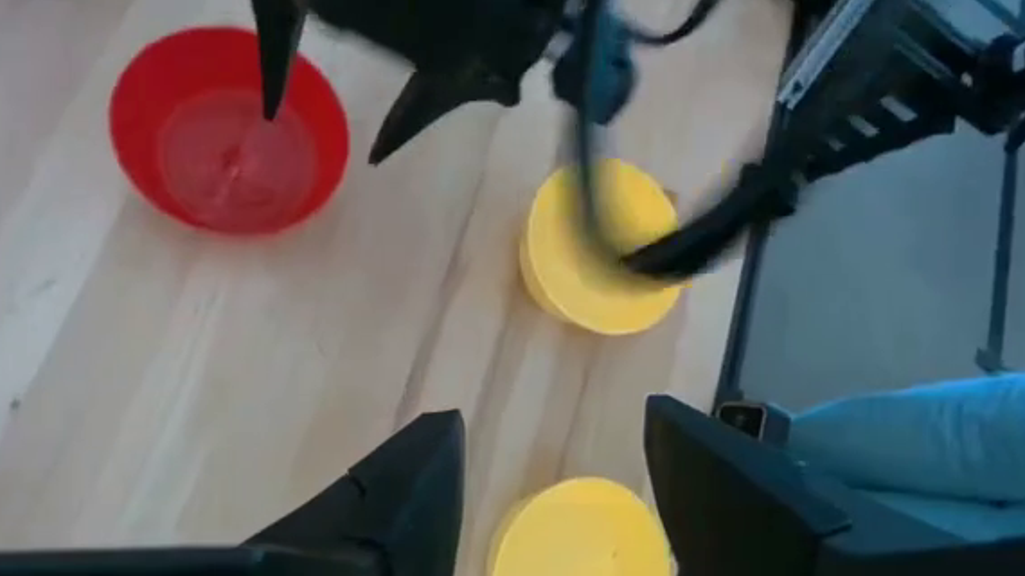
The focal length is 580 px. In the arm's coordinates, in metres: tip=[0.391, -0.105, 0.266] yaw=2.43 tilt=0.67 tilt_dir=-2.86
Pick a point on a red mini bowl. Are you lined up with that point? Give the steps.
Red mini bowl: at (232, 171)
Going straight down, the gripper lands at: (338, 429)
Error right in the picture ≈ -0.071 m
Error up in the picture ≈ 0.150 m
Picture right, in the arm's axes = (cos(yaw), sin(yaw)) = (cos(2.43), sin(2.43)) = (-0.757, 0.653)
Picture up, in the arm's axes = (-sin(yaw), cos(yaw)) = (-0.653, -0.757)
Move = error right * picture right + error up * picture up = -0.071 * (-0.757, 0.653) + 0.150 * (-0.653, -0.757) = (-0.044, -0.160) m
Goal = tip + move = (0.391, -0.105) + (-0.044, -0.160) = (0.347, -0.265) m
Length of the move = sqrt((-0.044)^2 + (-0.160)^2) = 0.166 m
Lined up (within 0.02 m)? 0.166 >= 0.02, so no
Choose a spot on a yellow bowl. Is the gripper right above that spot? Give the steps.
Yellow bowl: at (581, 553)
Going straight down, the gripper lands at: (338, 429)
Error right in the picture ≈ 0.160 m
Error up in the picture ≈ -0.080 m
Picture right, in the arm's axes = (cos(yaw), sin(yaw)) = (cos(2.43), sin(2.43)) = (-0.757, 0.653)
Picture up, in the arm's axes = (-sin(yaw), cos(yaw)) = (-0.653, -0.757)
Move = error right * picture right + error up * picture up = 0.160 * (-0.757, 0.653) + (-0.080) * (-0.653, -0.757) = (-0.069, 0.165) m
Goal = tip + move = (0.391, -0.105) + (-0.069, 0.165) = (0.322, 0.060) m
Length of the move = sqrt((-0.069)^2 + 0.165^2) = 0.179 m
Lined up (within 0.02 m)? 0.179 >= 0.02, so no
